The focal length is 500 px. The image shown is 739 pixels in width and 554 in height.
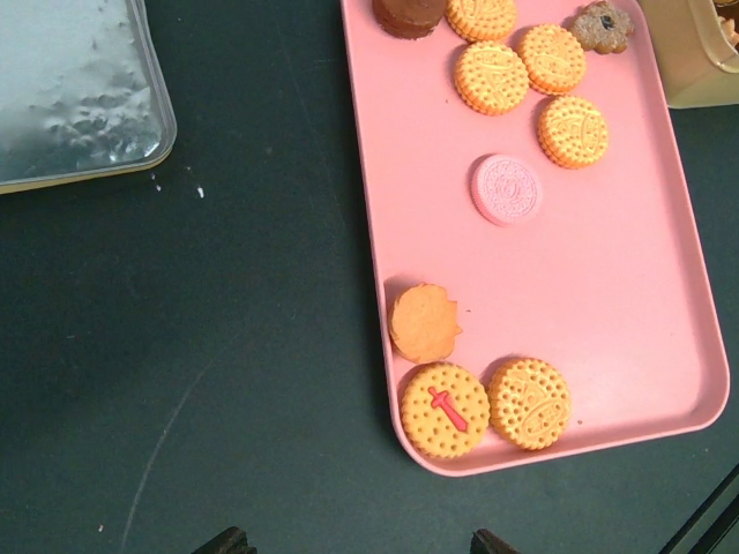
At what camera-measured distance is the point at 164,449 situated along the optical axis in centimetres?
22.9

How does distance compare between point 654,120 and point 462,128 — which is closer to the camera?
point 462,128

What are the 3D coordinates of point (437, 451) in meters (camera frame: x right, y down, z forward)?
(0.034, 0.088, 0.253)

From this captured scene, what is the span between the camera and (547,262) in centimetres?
30.3

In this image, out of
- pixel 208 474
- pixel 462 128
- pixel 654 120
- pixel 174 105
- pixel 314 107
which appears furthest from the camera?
pixel 654 120

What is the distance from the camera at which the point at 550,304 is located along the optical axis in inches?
11.73

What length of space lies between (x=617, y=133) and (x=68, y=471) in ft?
1.213

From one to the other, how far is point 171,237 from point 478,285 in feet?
0.548

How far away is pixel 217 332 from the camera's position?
24.5 cm

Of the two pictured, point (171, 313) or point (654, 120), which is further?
point (654, 120)

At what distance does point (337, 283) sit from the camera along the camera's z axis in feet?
0.876

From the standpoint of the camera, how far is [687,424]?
0.992ft

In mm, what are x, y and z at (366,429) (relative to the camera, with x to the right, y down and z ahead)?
(-2, 78, 256)

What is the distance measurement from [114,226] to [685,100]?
37.5 centimetres

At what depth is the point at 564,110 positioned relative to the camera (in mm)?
316

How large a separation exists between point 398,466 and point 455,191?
0.156 metres

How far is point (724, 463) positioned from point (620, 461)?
7.8 centimetres

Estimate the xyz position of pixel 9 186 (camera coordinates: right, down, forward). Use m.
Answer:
(-0.165, -0.042, 0.226)

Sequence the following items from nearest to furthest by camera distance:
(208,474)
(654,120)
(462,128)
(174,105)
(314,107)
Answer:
(208,474) → (174,105) → (314,107) → (462,128) → (654,120)

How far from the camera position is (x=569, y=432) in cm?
28.5

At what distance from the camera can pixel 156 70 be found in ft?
0.838

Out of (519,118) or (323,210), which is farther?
(519,118)

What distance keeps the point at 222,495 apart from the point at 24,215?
161mm
